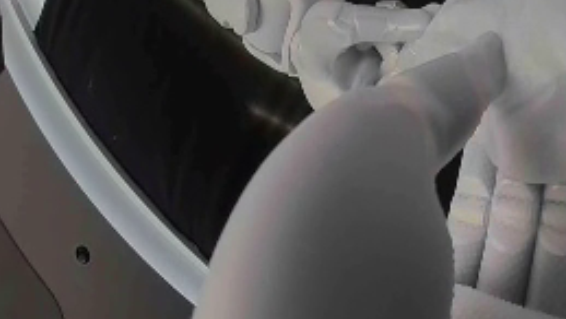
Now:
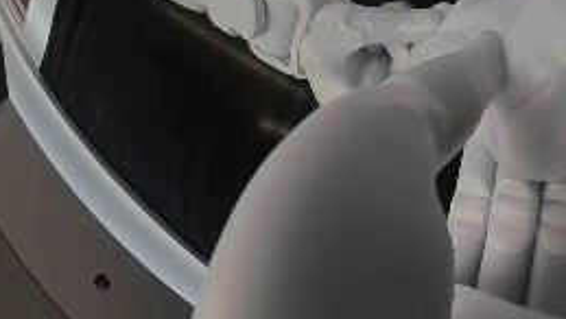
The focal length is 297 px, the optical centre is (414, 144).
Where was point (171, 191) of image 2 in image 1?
[157, 168]
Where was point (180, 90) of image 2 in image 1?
[173, 69]
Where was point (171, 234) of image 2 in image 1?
[154, 212]
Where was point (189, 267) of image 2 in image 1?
[169, 246]
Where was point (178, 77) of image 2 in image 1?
[171, 55]
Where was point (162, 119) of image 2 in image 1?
[153, 95]
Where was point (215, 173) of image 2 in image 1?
[202, 156]
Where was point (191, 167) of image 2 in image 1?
[178, 146]
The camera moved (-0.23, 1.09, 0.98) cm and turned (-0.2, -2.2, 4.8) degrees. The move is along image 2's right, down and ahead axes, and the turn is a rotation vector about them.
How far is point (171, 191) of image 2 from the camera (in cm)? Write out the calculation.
Same point in image 1: (157, 168)
Lens distortion: too large to triangulate
Estimated depth ~ 112.3 cm
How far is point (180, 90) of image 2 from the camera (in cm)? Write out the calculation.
Same point in image 1: (173, 69)
Lens distortion: too large to triangulate
Estimated depth ~ 102.9 cm
